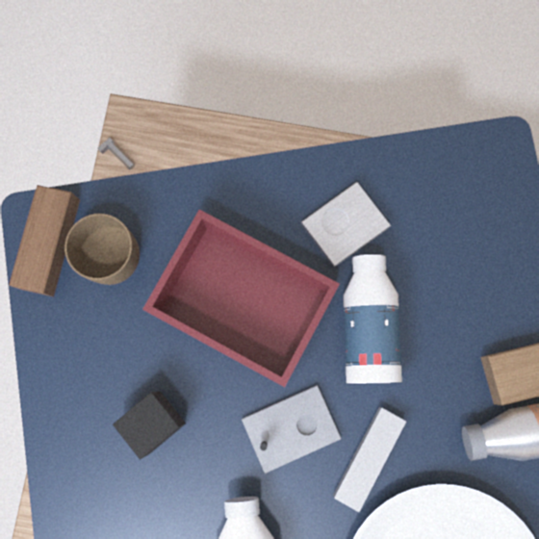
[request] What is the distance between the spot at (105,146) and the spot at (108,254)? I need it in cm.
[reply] 10.7 centimeters
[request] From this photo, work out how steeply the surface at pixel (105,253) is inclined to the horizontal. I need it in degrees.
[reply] 0°
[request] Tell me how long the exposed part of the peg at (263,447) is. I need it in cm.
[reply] 2.6 centimeters
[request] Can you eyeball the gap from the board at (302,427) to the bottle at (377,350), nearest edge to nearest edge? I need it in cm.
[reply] 2.7 centimeters
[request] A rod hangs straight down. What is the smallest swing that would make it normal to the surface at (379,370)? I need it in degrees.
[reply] 6°
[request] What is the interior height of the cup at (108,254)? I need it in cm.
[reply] 4.4 centimeters
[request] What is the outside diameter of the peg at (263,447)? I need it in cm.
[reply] 0.7 centimeters
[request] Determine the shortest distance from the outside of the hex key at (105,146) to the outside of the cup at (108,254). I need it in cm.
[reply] 5.7 centimeters
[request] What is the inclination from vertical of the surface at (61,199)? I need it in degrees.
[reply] 89°
